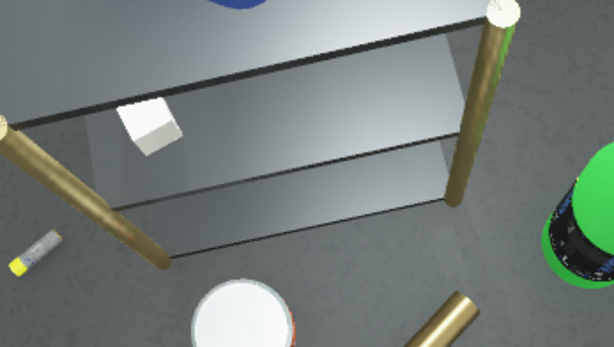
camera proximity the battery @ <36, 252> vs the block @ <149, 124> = block
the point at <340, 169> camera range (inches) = 34.6
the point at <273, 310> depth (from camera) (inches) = 32.6
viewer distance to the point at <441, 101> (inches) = 26.9
